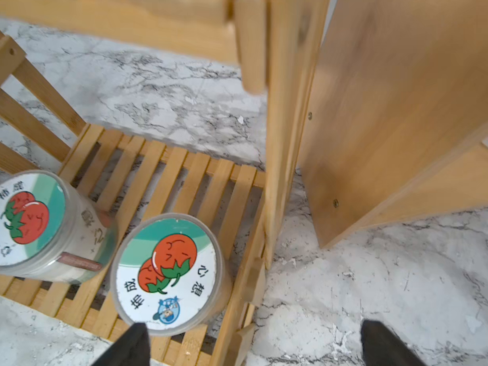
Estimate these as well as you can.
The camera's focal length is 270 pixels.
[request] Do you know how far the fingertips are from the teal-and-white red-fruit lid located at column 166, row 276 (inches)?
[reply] 4.5 in
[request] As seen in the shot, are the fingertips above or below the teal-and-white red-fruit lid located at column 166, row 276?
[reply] below
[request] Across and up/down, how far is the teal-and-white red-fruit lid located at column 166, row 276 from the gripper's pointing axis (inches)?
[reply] left 2.4 in; down 2.0 in
